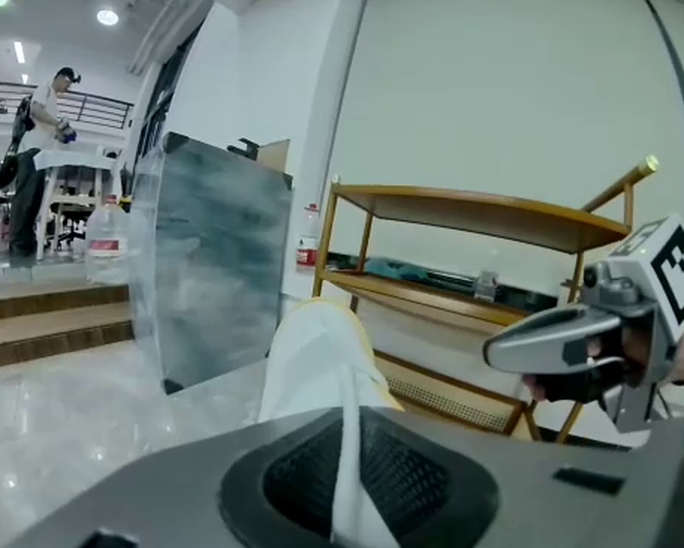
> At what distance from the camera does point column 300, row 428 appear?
80 millimeters
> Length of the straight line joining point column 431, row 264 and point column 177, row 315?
925 millimeters
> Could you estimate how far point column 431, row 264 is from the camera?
861 millimeters
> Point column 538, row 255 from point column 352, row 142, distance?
930 millimeters
